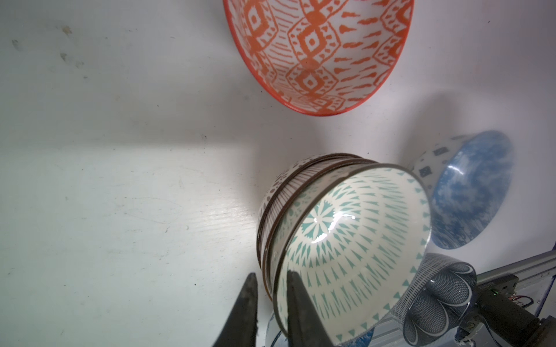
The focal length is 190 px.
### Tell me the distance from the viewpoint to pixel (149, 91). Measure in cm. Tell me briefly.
Pixel (149, 91) appears at a camera distance of 13.9 cm.

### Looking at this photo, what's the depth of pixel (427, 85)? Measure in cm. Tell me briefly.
Along the camera's viewing axis, pixel (427, 85) is 21.2 cm out.

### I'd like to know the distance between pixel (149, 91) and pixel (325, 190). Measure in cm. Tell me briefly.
The direct distance between pixel (149, 91) and pixel (325, 190) works out to 13.7 cm.

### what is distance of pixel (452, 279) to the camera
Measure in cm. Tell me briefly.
From the lens, pixel (452, 279) is about 25.7 cm away.

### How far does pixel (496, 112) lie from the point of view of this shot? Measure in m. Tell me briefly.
Along the camera's viewing axis, pixel (496, 112) is 0.258 m out.

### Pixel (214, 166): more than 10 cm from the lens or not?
Yes

